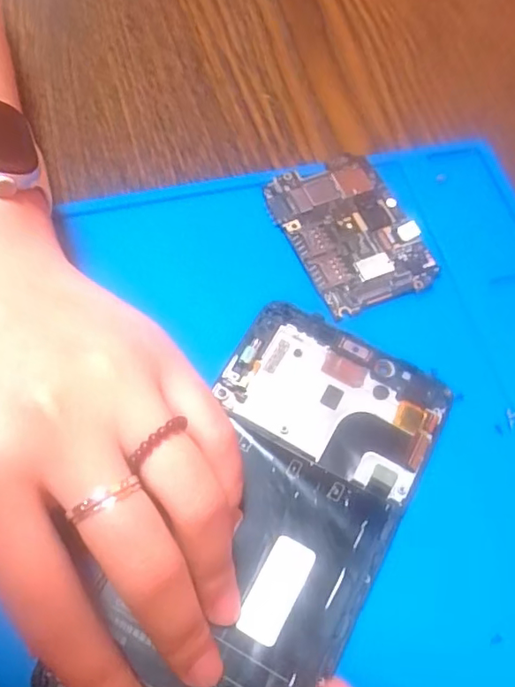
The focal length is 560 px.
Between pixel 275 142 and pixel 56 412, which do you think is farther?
pixel 275 142

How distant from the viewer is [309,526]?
0.17 metres

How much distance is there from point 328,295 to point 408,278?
0.03 metres

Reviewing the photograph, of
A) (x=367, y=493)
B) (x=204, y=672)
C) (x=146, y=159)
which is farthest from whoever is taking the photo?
(x=146, y=159)

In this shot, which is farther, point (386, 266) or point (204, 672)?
point (386, 266)

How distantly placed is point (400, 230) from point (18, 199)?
0.14 metres

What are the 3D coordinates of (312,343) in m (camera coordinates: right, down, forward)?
(0.019, 0.002, 0.200)

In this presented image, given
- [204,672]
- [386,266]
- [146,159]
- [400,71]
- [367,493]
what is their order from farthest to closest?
1. [400,71]
2. [146,159]
3. [386,266]
4. [367,493]
5. [204,672]

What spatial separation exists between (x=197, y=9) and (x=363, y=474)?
0.803 ft

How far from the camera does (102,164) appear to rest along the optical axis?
0.24 m

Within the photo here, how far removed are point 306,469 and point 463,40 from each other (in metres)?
0.24

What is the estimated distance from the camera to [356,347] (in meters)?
0.20

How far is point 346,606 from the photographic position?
15.8 centimetres

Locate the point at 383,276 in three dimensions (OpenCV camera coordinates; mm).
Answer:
(46, -23, 218)

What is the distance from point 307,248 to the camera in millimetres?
222

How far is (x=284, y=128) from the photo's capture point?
260 millimetres

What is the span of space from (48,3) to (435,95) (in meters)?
0.19

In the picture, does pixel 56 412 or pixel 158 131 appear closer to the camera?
pixel 56 412

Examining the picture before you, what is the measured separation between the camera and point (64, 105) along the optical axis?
0.25 m

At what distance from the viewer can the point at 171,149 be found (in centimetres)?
24.8

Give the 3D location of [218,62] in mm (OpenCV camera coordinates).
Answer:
(-20, -127, 277)

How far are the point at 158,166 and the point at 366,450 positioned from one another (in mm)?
147

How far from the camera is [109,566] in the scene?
117mm
